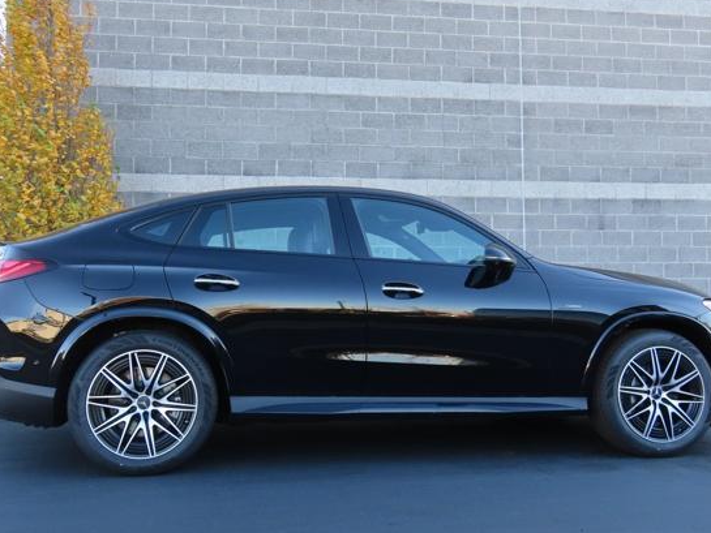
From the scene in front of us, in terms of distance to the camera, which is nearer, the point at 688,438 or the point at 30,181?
the point at 688,438

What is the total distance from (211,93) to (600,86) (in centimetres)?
502

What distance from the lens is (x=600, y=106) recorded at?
10399 millimetres

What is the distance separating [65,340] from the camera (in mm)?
4183

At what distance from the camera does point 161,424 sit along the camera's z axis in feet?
14.0

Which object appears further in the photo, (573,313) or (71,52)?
(71,52)

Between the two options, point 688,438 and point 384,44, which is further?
point 384,44

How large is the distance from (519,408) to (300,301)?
1411mm

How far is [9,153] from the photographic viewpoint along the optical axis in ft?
24.6

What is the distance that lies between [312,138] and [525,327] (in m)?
5.55

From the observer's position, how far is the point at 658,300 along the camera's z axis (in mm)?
4865

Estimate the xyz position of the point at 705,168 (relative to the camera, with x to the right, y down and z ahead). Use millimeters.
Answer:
(4660, -1305, 10656)

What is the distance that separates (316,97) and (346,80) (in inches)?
17.1

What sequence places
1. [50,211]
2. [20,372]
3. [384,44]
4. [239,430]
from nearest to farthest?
[20,372], [239,430], [50,211], [384,44]

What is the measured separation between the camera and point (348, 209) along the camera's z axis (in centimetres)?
475

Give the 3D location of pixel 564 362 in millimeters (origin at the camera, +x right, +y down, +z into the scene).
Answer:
(1223, 565, 4694)

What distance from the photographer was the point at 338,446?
16.6 ft

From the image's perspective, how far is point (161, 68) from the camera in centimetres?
935

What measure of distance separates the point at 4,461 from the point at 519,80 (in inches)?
305

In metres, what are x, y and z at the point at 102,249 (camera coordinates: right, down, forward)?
(-1.39, -0.09, 4.39)

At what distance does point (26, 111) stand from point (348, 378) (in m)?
4.79

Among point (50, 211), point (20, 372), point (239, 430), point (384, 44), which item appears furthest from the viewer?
point (384, 44)

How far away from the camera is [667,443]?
15.7 ft
